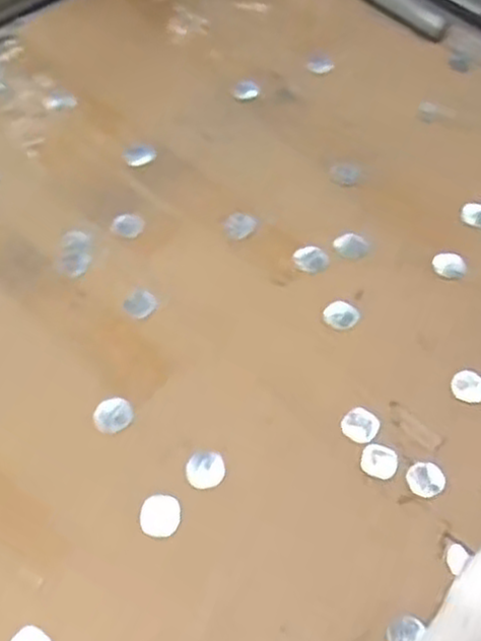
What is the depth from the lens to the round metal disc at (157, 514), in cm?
48.1
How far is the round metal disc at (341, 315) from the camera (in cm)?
55.9
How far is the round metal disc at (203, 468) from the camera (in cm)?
49.7
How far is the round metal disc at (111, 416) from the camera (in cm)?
51.3
